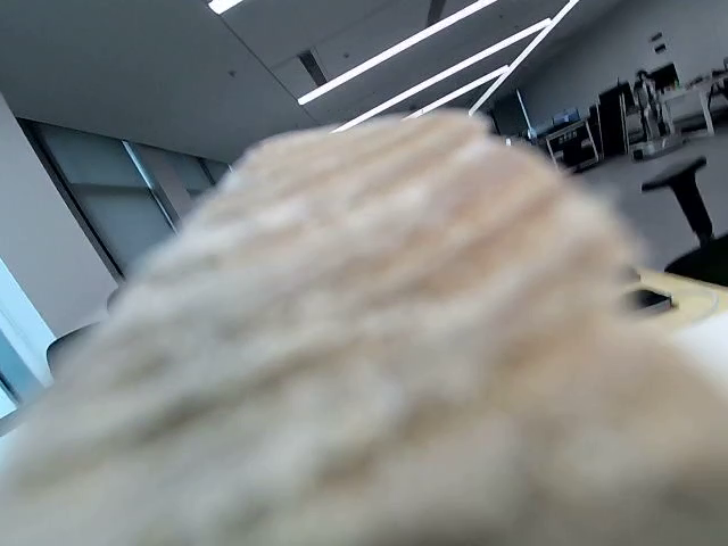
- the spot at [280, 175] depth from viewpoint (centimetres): 9.6
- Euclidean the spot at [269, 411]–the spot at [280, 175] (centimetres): 6.3
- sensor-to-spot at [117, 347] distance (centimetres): 7.6
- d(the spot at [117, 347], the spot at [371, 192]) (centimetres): 6.5
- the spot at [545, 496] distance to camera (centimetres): 5.5
